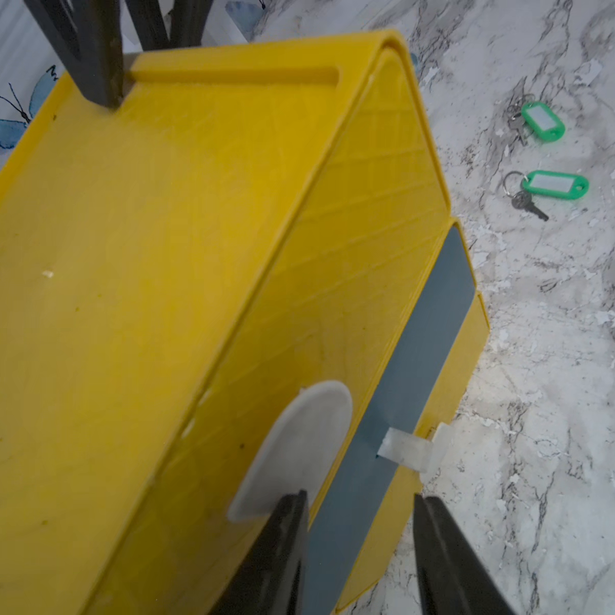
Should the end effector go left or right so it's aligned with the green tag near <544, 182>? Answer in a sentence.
Relative to the end effector, the green tag near <544, 182> falls on the right.
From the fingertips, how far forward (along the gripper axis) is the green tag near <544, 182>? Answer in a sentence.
In the pointing direction, the distance still to close between the jaws and the green tag near <544, 182> is 232 millimeters.
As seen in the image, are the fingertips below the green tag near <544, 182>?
Yes.
